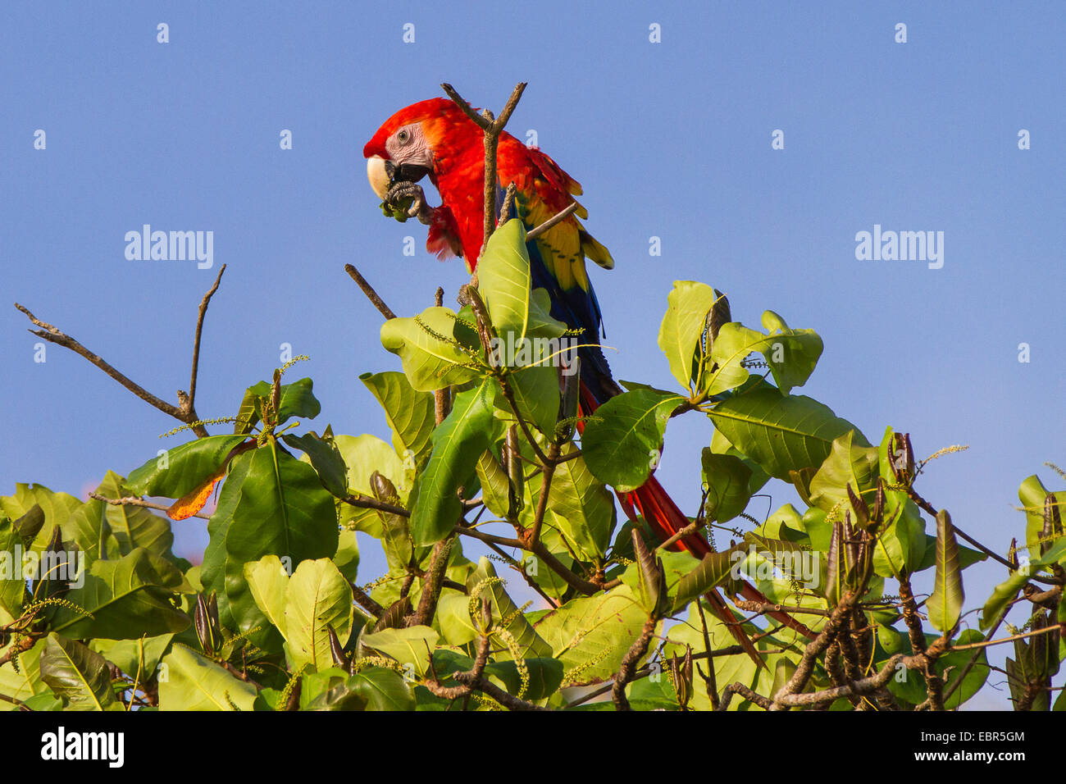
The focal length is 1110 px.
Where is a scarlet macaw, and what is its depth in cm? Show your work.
Position in the image: (550, 252)
Endpoints: (418, 107), (789, 619)
Size in the image = sqrt((789 - 418)^2 + (619 - 107)^2) = 632 px
Actual size: about 76.0 cm
Depth = focal length * actual size / size in the image = 1110 * 76.0 / 632 = 133.5 cm
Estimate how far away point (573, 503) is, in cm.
67.5
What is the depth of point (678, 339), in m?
0.606
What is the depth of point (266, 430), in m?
0.600
